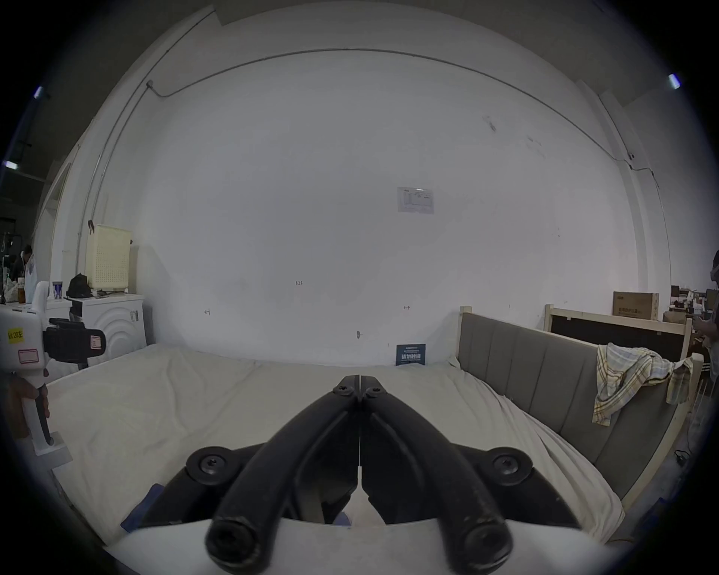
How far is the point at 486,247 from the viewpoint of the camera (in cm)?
120.3

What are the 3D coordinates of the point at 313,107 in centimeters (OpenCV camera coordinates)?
(-32.9, -128.7, 113.8)

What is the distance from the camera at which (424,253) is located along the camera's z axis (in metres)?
1.191

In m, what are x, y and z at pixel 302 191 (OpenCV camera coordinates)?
(-0.341, -0.576, 1.160)

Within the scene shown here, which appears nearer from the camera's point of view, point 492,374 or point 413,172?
point 492,374

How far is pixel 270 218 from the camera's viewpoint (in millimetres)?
1158

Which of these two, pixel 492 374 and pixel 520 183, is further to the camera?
pixel 520 183

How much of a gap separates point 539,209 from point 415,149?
3.594 ft

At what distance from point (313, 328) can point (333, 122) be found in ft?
4.431

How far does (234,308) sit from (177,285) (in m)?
0.538

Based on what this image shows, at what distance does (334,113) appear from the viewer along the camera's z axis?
114.7cm

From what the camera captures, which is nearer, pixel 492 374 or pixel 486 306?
pixel 492 374

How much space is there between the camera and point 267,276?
1.163 metres

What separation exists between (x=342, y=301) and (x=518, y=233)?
1307 mm

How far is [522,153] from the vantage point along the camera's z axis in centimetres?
120.5

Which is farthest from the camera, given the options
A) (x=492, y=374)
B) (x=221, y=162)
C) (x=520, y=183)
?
(x=520, y=183)

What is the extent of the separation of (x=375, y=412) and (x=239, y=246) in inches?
52.84

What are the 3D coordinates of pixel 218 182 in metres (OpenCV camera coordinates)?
(-0.972, -0.725, 1.138)

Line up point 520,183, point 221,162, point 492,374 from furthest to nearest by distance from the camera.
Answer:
point 520,183 > point 221,162 > point 492,374

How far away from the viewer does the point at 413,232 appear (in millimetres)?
1187

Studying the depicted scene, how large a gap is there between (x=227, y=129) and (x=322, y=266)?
4.474 feet

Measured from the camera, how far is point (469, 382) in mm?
817

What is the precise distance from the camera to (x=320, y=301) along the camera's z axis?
1.174 meters
